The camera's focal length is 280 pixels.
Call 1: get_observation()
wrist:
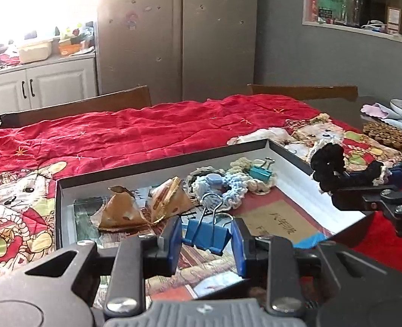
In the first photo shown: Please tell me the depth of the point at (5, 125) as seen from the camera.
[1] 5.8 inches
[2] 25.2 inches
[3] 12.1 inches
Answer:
2
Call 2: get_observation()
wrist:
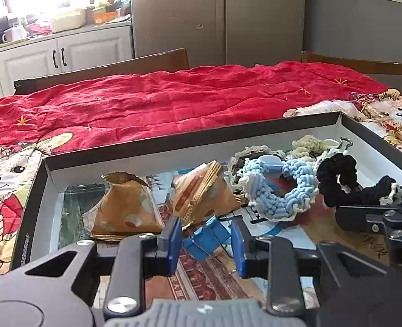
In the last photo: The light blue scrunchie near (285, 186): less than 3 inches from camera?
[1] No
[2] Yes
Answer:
1
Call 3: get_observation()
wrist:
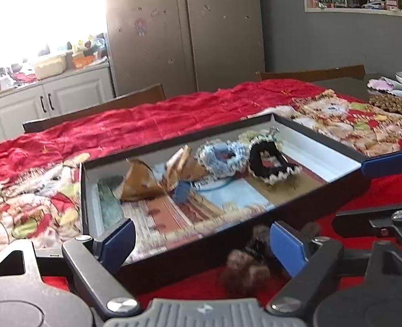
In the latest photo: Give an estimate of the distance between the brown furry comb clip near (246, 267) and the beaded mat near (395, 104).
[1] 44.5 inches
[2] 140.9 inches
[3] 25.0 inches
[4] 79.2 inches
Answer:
3
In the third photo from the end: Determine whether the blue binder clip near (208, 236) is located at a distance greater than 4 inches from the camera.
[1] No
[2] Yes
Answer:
2
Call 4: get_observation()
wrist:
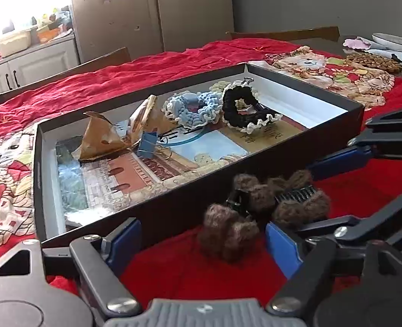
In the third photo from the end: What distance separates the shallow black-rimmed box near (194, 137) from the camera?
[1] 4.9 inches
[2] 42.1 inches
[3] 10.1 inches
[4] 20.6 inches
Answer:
3
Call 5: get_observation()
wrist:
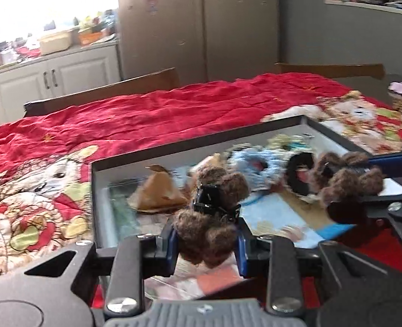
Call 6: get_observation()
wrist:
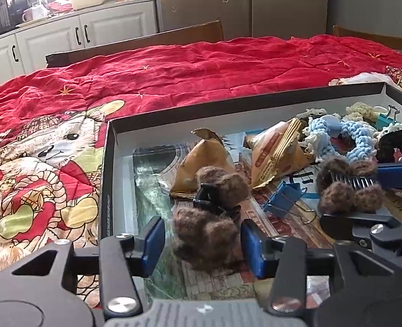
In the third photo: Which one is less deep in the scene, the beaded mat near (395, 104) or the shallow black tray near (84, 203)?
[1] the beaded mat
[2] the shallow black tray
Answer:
2
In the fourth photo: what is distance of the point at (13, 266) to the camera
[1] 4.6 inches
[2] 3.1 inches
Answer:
2
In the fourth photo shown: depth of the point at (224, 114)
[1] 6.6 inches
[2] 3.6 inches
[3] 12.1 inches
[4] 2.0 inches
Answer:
3
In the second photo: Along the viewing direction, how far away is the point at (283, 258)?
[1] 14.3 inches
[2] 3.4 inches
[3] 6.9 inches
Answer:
2
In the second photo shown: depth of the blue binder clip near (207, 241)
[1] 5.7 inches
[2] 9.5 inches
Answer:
1
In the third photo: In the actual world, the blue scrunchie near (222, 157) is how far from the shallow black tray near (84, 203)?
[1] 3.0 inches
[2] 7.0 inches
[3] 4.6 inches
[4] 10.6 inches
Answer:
2
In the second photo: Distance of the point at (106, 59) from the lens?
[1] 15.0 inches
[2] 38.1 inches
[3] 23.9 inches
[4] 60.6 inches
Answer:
4
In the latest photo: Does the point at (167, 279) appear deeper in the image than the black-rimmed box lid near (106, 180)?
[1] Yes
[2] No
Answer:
2
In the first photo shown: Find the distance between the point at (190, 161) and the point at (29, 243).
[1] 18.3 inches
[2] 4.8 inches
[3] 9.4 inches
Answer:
3
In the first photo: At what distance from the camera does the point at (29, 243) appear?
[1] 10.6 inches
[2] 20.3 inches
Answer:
1
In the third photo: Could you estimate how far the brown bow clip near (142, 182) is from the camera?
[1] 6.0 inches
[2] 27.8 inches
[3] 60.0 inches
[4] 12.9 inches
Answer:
4
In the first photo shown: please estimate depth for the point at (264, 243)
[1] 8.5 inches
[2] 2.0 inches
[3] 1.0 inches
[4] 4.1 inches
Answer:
4
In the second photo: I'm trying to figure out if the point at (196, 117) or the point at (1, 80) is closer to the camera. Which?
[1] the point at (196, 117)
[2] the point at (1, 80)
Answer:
1
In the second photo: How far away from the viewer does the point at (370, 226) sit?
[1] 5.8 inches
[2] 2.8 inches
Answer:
1
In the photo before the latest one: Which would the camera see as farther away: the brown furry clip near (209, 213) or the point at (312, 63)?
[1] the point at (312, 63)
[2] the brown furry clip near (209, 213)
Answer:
1
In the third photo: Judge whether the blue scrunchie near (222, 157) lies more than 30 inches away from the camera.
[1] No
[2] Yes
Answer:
1
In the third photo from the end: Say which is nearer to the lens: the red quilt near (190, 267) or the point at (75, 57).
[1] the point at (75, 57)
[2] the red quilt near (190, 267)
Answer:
2
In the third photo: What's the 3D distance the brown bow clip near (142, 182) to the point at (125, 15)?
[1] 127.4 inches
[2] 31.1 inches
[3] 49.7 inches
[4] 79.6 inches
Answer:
3
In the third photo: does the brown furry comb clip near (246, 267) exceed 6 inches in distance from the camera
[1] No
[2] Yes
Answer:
2
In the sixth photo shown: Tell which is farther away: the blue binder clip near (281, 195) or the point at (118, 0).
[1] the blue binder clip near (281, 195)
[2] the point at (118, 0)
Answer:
2
